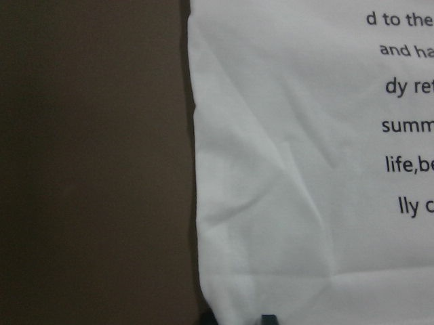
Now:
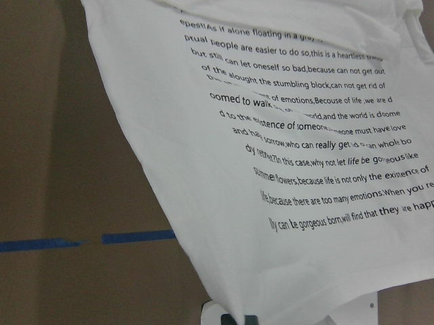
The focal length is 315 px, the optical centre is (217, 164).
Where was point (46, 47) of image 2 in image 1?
out of view
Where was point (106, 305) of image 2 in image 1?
out of view
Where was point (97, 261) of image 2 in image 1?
out of view
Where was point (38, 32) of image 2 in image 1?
out of view
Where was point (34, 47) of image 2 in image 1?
out of view
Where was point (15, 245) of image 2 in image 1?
out of view
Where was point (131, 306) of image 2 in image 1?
out of view
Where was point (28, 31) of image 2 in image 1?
out of view
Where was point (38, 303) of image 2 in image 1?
out of view
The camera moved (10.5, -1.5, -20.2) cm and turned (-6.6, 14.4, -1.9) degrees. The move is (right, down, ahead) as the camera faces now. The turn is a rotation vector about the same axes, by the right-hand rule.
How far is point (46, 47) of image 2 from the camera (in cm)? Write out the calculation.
Match in image 1: out of view, so can't triangulate
Depth ≈ 34.9 cm
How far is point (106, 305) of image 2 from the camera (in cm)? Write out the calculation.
Match in image 1: out of view, so can't triangulate
Depth ≈ 35.8 cm
